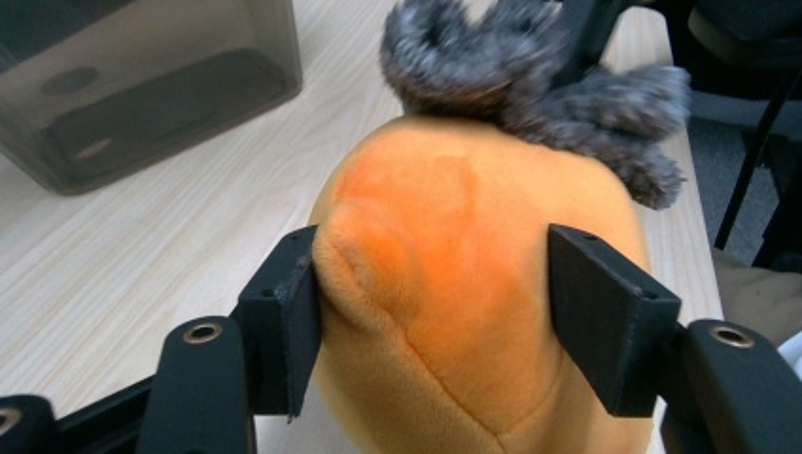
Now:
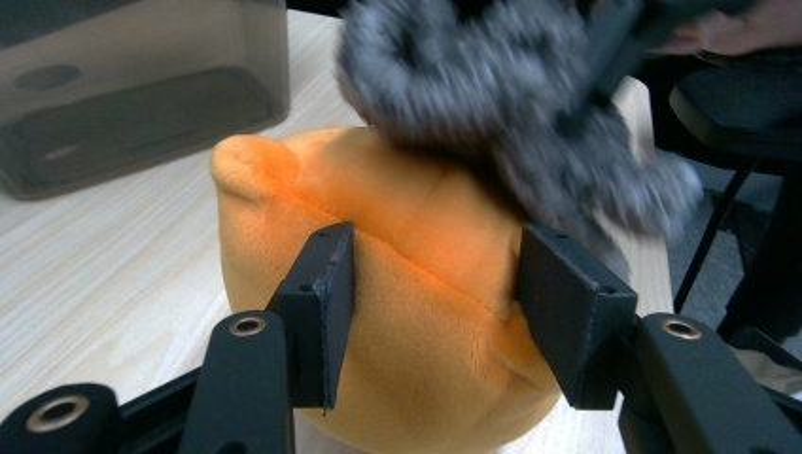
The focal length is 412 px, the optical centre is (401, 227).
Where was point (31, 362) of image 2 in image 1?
[103, 334]
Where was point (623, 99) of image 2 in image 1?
[637, 32]
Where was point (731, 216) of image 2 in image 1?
[765, 150]
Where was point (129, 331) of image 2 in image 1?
[184, 301]
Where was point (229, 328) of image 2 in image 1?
on the gripper
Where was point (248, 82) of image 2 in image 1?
[260, 58]
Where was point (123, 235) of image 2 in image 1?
[165, 217]
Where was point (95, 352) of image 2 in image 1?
[157, 321]
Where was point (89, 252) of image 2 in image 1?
[136, 235]
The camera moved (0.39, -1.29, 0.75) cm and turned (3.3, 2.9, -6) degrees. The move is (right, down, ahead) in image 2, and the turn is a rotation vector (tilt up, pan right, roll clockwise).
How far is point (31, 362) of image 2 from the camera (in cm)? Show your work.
In image 1: (103, 334)
Lens distortion: small
Corrected for the turn = (103, 334) rotated by (-3.3, -2.9, 6) degrees = (54, 330)
Parallax in y = 330 - 362 = -32 px
Pixels from centre = 330 - 227 = 103 px
Depth = (focal length * move down - pixels from centre * move ahead) / parallax = (412 * (-1.29) - 103 * 0.75) / (-32) = (-531.48 - 77.25) / (-32) = -608.73 / (-32) = 19.0 cm
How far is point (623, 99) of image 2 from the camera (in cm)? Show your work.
In image 1: (637, 32)
Lens distortion: small
Corrected for the turn = (637, 32) rotated by (-3.3, -2.9, 6) degrees = (622, 88)
Parallax in y = 88 - 99 = -11 px
Pixels from centre = 88 - 227 = -139 px
Depth = (focal length * move down - pixels from centre * move ahead) / parallax = (412 * (-1.29) - (-139) * 0.75) / (-11) = (-531.48 - (-104.25)) / (-11) = -427.23 / (-11) = 38.8 cm
